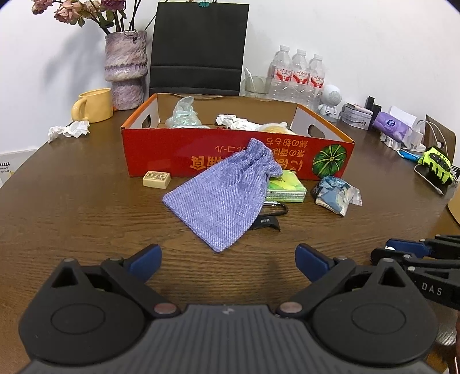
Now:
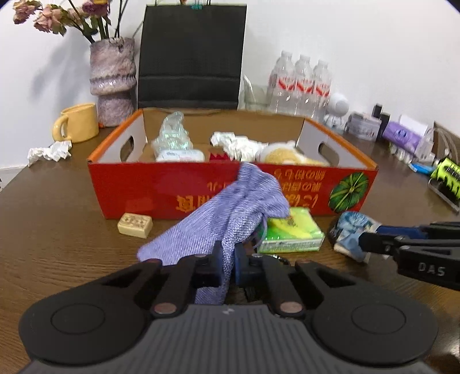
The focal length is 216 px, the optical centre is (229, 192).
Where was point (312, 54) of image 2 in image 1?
[308, 50]
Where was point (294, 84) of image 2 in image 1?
[291, 75]
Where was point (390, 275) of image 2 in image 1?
[364, 229]
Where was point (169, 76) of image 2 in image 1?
[178, 66]
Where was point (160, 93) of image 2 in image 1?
[169, 81]
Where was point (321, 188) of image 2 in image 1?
[305, 155]
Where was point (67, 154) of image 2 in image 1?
[87, 131]
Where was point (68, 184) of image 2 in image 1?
[92, 154]
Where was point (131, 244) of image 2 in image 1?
[154, 193]
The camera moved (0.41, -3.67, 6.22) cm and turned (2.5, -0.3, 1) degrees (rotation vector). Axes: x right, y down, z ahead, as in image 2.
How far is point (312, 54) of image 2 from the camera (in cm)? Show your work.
Match in image 1: (308, 50)
Lens distortion: too large to triangulate
Depth by eye ≈ 54.6 cm
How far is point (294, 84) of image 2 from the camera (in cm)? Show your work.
Match in image 1: (291, 75)
Lens distortion: too large to triangulate
Depth by eye ≈ 55.4 cm
